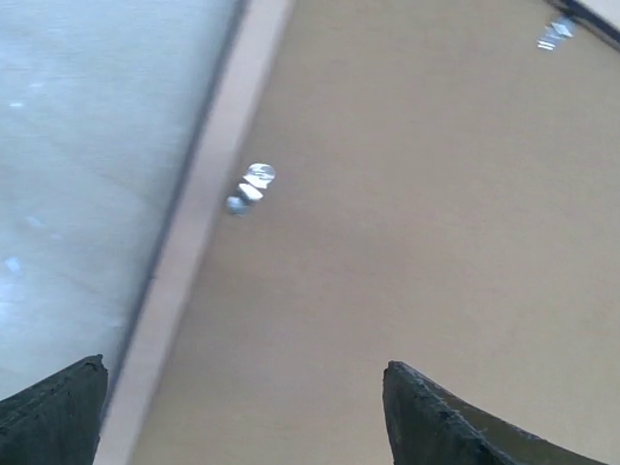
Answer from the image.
Give the along-axis distance from the fingertip plane to the small metal clip near (560, 28). Measure in mm. A rough figure will do. 159 mm
Determine if the small metal clip near (560, 28) is positioned left of the end effector. Return a boolean. false
